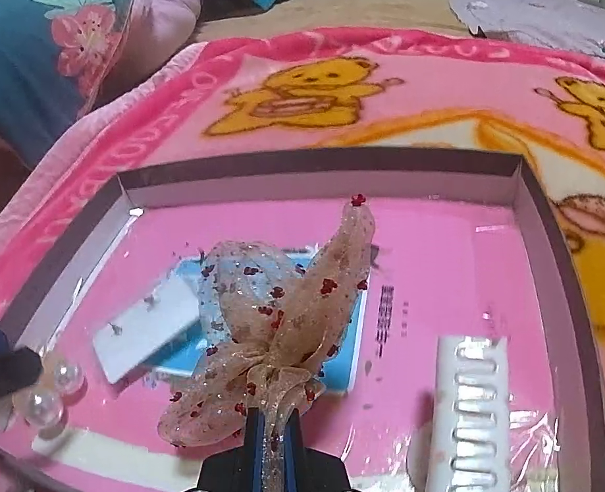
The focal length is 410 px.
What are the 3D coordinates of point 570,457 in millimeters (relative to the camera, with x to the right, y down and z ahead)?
(106, 74, 114)

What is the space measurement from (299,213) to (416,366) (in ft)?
0.443

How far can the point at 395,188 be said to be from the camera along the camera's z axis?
0.858 feet

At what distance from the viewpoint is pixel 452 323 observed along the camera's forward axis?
18.4cm

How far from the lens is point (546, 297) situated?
0.584 feet

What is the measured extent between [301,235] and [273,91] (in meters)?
0.272

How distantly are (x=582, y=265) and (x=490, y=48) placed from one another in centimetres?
40.9

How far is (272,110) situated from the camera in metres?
0.413

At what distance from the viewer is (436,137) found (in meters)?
0.321

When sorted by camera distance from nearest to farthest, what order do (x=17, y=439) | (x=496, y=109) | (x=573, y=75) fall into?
(x=17, y=439), (x=496, y=109), (x=573, y=75)

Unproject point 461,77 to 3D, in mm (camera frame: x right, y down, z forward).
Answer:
(187, -205, 424)

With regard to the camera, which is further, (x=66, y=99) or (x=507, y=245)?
(x=66, y=99)

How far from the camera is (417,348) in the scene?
17.7 cm

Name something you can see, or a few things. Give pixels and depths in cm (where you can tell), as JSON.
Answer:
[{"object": "white hair comb", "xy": [470, 416], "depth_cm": 11.4}, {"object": "blue card", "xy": [341, 357]}, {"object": "shallow box", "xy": [526, 172], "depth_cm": 21.9}, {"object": "white earring card", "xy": [151, 330], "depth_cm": 19.7}]

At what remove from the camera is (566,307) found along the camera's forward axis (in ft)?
0.505

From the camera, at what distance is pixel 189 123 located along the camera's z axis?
43.4 centimetres

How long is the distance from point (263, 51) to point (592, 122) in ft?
1.437

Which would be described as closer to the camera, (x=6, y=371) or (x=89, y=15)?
(x=6, y=371)
